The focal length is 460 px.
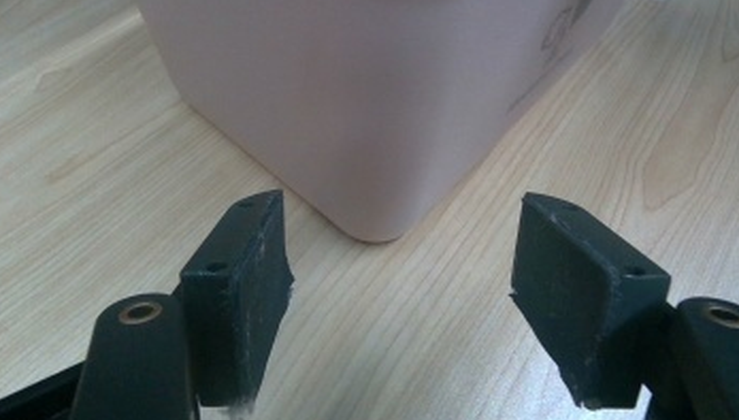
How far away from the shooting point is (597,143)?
23.1 cm

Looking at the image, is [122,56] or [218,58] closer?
[218,58]

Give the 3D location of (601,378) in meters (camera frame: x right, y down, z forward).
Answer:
(0.040, 0.029, 0.079)

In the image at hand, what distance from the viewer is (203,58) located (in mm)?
175

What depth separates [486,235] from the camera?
201 mm

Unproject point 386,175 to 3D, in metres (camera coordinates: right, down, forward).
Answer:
(0.006, -0.011, 0.154)

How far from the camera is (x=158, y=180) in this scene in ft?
0.689

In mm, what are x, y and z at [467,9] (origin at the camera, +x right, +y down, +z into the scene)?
(22, -46, 106)

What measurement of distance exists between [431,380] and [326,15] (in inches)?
5.01

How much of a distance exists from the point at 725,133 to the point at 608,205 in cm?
8.6

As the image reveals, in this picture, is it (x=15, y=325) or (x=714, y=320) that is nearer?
(x=714, y=320)

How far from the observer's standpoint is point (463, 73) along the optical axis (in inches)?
4.97

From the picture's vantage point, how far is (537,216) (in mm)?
97

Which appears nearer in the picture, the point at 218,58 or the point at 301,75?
the point at 301,75

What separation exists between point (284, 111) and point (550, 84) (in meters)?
0.150

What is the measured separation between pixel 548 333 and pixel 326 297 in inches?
4.14

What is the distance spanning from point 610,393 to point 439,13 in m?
0.083

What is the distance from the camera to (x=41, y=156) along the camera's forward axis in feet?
0.705

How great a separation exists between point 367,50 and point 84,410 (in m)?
0.095

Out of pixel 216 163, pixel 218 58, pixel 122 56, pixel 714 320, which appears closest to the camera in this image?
pixel 714 320

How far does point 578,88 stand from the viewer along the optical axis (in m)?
0.251

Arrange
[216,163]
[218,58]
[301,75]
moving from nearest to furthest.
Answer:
[301,75]
[218,58]
[216,163]

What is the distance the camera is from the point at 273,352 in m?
0.171
